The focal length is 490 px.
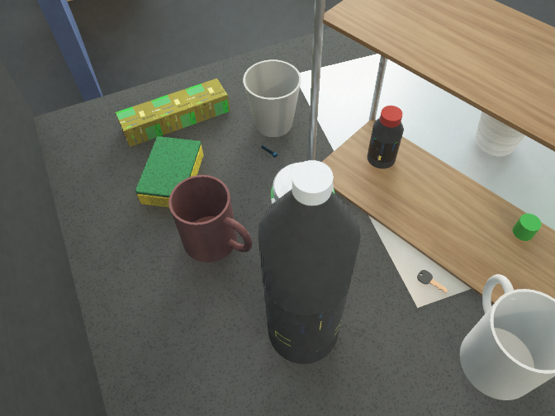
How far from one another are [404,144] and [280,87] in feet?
0.71

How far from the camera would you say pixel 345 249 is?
0.40 metres

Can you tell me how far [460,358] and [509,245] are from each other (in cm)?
18.1

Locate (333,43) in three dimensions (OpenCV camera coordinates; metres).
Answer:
(0.105, -0.310, 0.924)

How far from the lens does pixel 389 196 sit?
0.72 m

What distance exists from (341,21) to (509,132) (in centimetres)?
33.9

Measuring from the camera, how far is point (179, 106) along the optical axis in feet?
2.58

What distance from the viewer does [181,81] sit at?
87.3 centimetres

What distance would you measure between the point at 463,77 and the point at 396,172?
0.28m

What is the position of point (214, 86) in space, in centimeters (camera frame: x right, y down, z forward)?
(-10.3, -20.0, 80.9)

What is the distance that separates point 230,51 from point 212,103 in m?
1.62

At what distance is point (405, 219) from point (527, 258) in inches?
6.64

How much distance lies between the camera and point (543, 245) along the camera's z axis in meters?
0.67

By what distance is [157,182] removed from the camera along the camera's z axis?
0.71 metres

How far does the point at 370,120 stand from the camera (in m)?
0.80

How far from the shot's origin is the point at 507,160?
0.76m

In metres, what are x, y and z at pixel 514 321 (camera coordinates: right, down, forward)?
(0.282, 0.135, 0.578)

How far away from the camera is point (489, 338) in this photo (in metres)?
0.50
